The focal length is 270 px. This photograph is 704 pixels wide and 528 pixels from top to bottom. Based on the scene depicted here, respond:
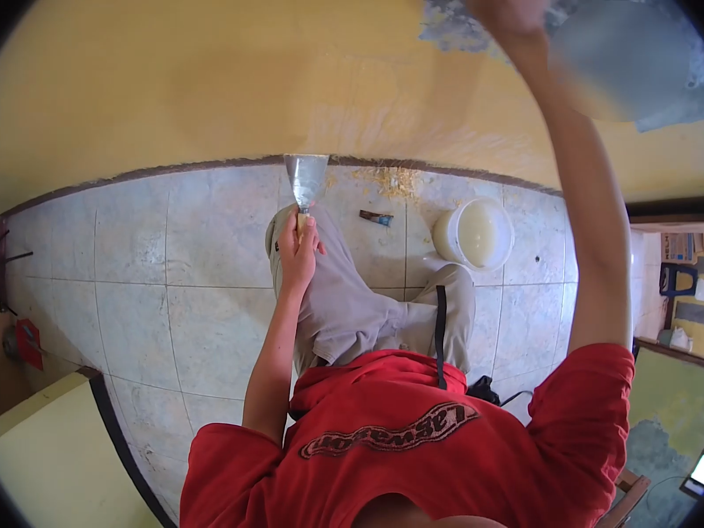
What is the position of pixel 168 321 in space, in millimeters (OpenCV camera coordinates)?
(-628, 197, 758)

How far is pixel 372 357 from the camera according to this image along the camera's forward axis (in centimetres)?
50.0

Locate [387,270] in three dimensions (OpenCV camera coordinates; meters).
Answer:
(0.110, 0.019, 0.837)

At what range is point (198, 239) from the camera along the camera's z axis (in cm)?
76.4

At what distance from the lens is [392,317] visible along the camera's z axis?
0.587 metres

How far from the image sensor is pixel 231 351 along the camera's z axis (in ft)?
2.574

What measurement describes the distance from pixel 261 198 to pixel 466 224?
2.019 ft

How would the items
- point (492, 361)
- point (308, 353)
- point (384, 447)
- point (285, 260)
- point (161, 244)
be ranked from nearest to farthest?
point (384, 447) < point (285, 260) < point (308, 353) < point (161, 244) < point (492, 361)

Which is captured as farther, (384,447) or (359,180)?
(359,180)

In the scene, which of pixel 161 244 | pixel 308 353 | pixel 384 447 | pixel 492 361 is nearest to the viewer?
pixel 384 447

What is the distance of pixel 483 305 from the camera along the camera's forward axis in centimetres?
89.9

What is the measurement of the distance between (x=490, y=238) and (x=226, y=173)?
845mm

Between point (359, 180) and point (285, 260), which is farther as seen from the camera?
point (359, 180)

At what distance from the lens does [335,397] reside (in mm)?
385

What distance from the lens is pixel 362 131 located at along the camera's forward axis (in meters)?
0.558

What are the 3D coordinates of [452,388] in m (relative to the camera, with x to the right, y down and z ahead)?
(0.204, 0.254, 0.483)

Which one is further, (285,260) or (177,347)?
(177,347)

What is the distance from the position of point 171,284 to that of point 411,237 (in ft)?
2.654

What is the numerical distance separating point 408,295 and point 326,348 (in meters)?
0.454

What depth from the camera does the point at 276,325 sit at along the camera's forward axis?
439mm

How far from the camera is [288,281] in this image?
0.438 m

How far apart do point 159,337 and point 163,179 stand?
559mm

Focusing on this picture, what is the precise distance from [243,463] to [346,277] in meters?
0.382
